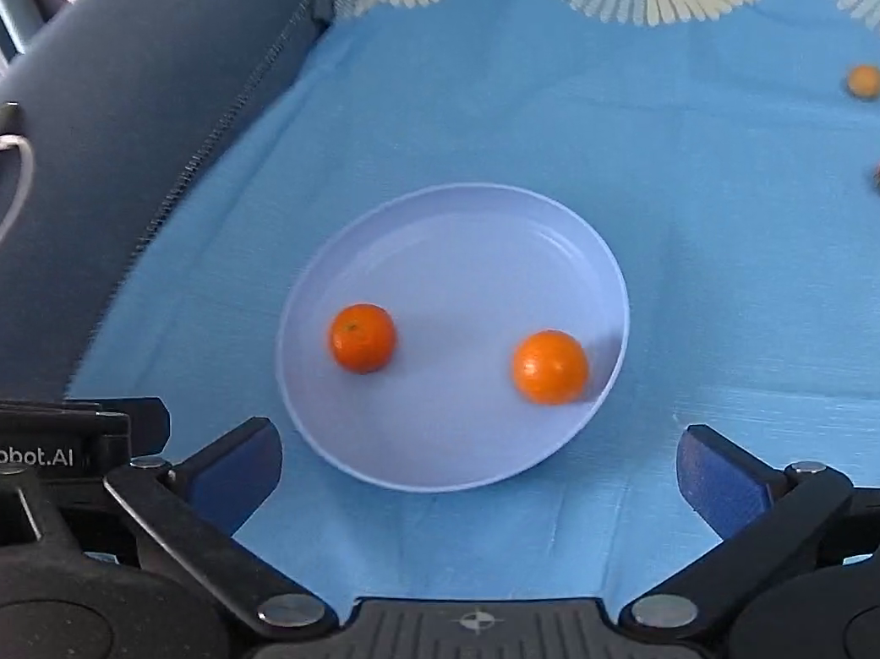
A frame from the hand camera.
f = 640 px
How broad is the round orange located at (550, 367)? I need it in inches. 1.5 inches, roughly.
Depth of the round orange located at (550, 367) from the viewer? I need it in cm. 30.8 centimeters or so.
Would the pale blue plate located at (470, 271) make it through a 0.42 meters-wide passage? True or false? True
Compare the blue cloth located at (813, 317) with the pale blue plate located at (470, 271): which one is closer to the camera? The blue cloth is nearer.
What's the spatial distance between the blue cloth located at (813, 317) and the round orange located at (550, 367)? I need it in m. About 0.155 meters.
